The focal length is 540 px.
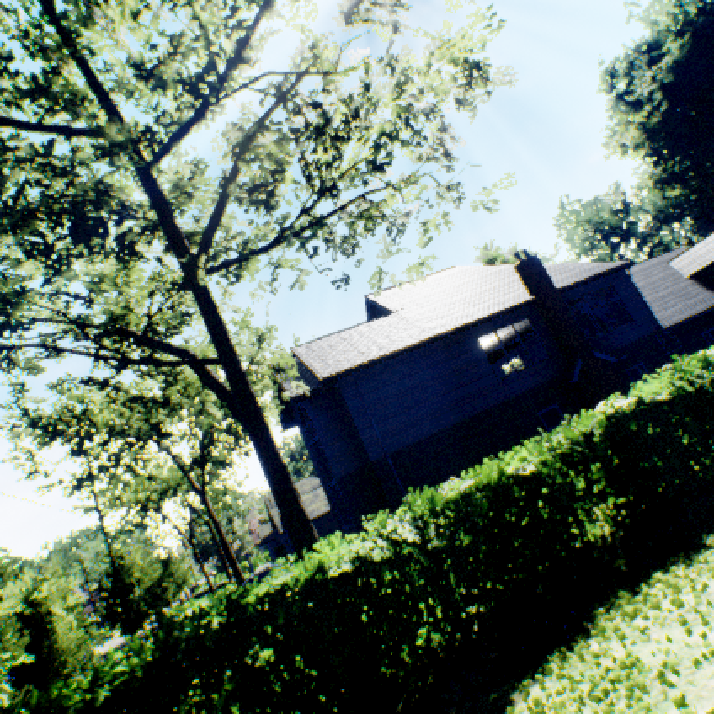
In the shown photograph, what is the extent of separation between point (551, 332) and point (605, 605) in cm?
1613

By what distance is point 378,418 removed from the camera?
20.3 m

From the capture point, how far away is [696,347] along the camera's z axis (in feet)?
80.0

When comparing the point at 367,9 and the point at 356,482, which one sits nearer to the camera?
the point at 367,9

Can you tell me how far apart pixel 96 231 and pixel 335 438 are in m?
12.3

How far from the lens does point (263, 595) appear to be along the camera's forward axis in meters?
8.88

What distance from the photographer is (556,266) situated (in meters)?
26.1

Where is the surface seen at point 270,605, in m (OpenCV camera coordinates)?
(-1.28, 3.69, 8.66)

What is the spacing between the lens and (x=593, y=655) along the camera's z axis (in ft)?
22.9

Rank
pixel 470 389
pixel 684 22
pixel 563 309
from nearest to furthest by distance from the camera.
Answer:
pixel 470 389, pixel 563 309, pixel 684 22

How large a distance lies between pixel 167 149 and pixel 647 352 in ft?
73.1

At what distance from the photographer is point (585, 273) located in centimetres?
2454

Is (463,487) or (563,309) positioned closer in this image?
(463,487)

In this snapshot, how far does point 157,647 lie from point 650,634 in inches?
269

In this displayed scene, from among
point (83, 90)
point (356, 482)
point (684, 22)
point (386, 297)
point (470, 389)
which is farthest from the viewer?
point (684, 22)

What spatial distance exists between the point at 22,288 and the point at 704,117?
57.8 m

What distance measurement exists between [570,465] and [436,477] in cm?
987

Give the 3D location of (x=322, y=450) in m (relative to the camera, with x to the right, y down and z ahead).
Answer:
(-1.28, 3.50, 21.43)

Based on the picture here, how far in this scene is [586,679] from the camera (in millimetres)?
6670

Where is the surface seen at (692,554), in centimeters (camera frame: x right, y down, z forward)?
(521, 301, 842)

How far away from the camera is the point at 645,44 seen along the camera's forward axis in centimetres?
4743

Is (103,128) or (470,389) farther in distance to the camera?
(470,389)

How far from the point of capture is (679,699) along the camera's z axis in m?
5.31
